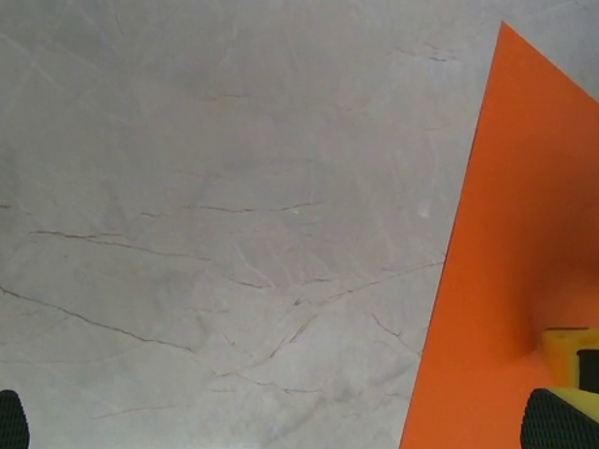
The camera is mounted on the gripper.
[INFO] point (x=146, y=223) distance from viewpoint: 13.8 centimetres
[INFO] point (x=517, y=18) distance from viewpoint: 22.9 centimetres
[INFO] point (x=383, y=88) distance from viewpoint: 18.6 centimetres
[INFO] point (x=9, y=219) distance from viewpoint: 11.9 centimetres
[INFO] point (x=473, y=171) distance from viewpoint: 21.7 centimetres
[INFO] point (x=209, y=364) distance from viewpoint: 15.1 centimetres
